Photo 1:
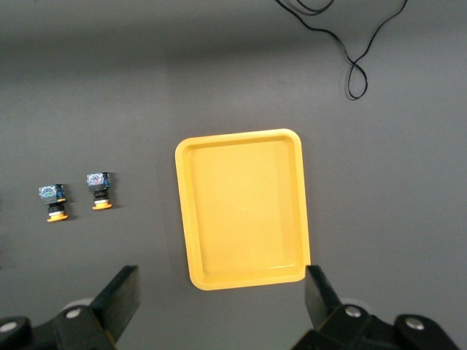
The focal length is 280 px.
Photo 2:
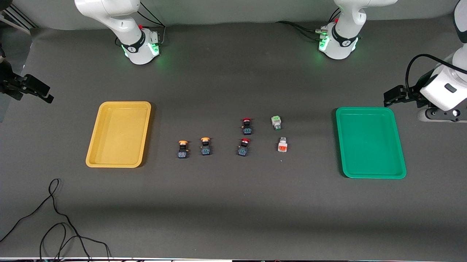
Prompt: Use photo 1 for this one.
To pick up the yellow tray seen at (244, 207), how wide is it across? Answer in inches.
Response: about 10.5 inches

